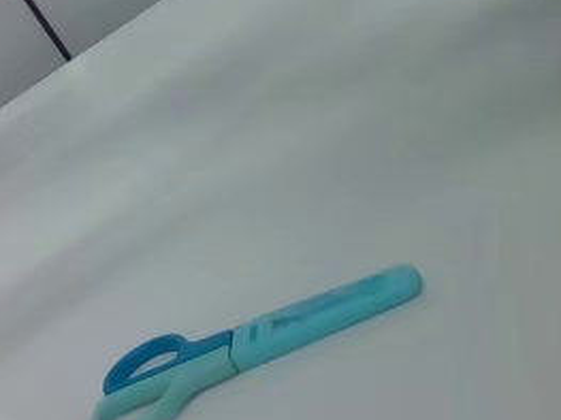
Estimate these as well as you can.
Prompt: Distance of pixel (114,212) from the lens (mm)?
Response: 603

Prompt: What's the range from the camera to pixel (26,365) (mm)?
Response: 525

Prompt: What's the distance to pixel (271,395) from the camera position (mm)?
Response: 423

Prompt: Is pixel (52,52) nearer the camera than pixel (239,220) is? Reply YES or NO.
Response: NO

Prompt: What's the distance from my viewpoint to pixel (118,308) (mm)?
Response: 525

Prompt: How far into the scene is pixel (175,305), counting from the camera (mm)?
Response: 503

